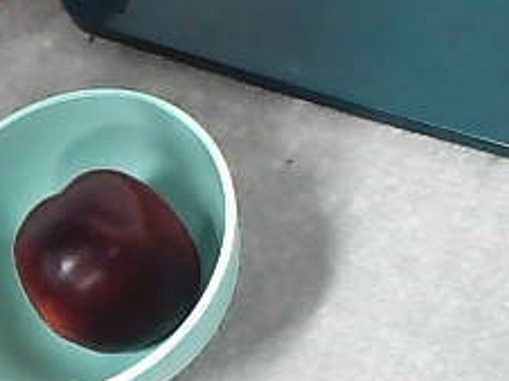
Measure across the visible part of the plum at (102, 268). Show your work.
True span ≈ 6.0 cm
Opposite edges: (38, 315), (179, 214)
Span in pixels = √((179 - 38)² + (315 - 214)²) = 173 px
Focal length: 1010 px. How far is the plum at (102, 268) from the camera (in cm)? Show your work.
Depth = focal length · true span / span in pixels = 1010 · 6.0 / 173 = 35.0 cm
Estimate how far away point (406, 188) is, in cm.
38.5
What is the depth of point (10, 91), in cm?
45.6
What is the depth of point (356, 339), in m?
0.363
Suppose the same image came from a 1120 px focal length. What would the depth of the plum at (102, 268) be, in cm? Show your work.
Depth = focal length · true span / span in pixels = 1120 · 6.0 / 173 = 38.8 cm
